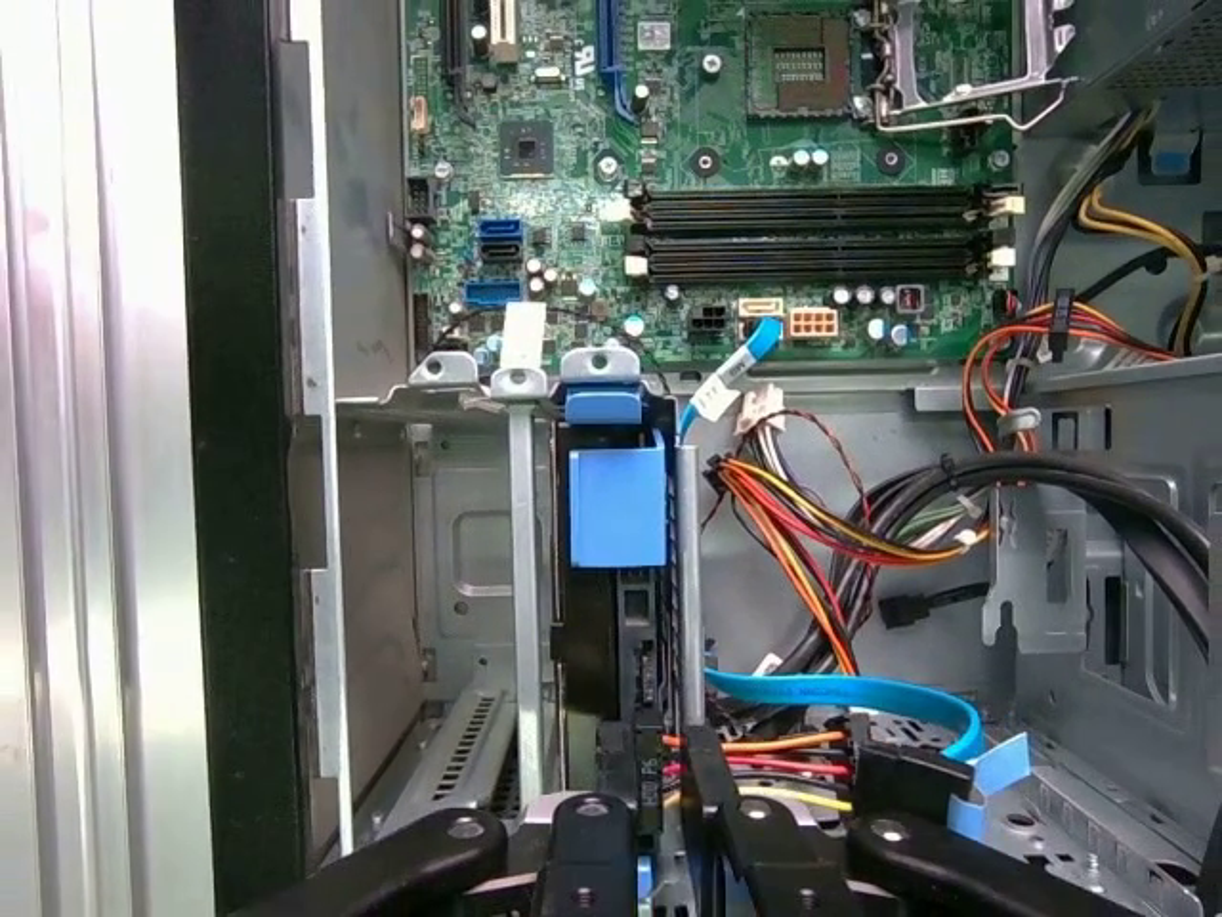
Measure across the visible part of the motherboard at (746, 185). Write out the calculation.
True size ≈ 23.8 cm
Endpoints: (407, 185), (1007, 185)
Size in pixels = 1007 - 407 = 600 px
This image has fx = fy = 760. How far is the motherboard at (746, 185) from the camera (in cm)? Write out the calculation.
Distance from the camera = focal length × true size / size in pixels = 760 × 23.8 / 600 = 30.1 cm
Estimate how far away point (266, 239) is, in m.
0.150
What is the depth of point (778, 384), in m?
0.317
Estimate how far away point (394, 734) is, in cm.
26.4
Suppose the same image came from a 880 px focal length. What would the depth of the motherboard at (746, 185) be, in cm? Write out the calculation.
Distance from the camera = focal length × true size / size in pixels = 880 × 23.8 / 600 = 34.9 cm
